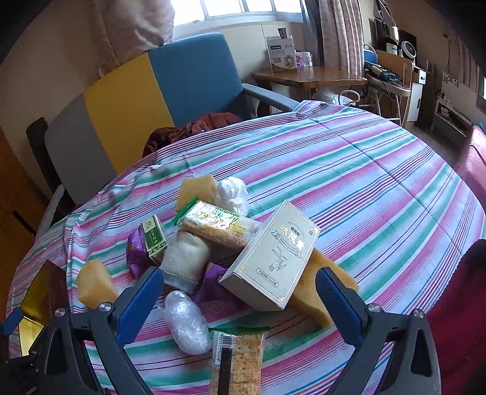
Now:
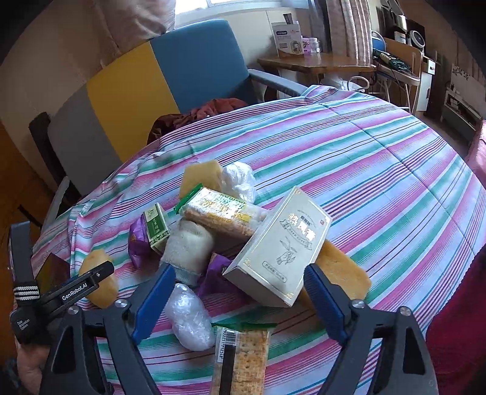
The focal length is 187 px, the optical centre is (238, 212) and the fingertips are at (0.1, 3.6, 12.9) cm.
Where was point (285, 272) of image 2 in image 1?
[277, 277]
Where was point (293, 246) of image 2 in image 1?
[284, 254]
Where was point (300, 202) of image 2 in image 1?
[290, 215]
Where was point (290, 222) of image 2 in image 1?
[281, 233]
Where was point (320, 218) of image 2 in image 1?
[309, 228]
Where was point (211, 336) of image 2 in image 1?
[209, 340]
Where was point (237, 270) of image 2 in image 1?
[233, 276]
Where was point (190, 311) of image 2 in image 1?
[189, 317]
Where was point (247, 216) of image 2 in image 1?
[241, 228]
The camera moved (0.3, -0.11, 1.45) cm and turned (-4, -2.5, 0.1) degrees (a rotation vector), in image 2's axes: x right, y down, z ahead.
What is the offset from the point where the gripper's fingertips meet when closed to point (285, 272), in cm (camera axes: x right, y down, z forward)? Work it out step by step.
Match in image 1: (277, 277)
Lens distortion: small
Without the rotation = (277, 277) rotated by (4, 2.5, -0.1) degrees = (285, 263)
Disparity in y = 263 − 272 = -9 px, too small to triangulate
Estimated depth ≈ 13.5 cm
Right of the camera ≈ 3.6 cm
Down from the camera ≈ 4.6 cm
From the fingertips = (right, down, depth) − fingertips = (3.6, 4.6, 13.5) − (0.1, 3.6, 12.9) = (3.5, 1.0, 0.6) cm
Between the fingers? maybe
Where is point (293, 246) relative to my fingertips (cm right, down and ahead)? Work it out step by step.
Match in image 1: (284, 254)
Lens distortion: small
Without the rotation = (284, 254) rotated by (4, 2.5, -0.1) degrees = (292, 241)
Disparity in y = 241 − 246 = -5 px, too small to triangulate
Estimated depth ≈ 14.7 cm
Right of the camera ≈ 4.5 cm
Down from the camera ≈ 2.8 cm
From the fingertips = (right, down, depth) − fingertips = (4.5, 2.8, 14.7) − (0.1, 3.6, 12.9) = (4.4, -0.8, 1.8) cm
Between the fingers? no
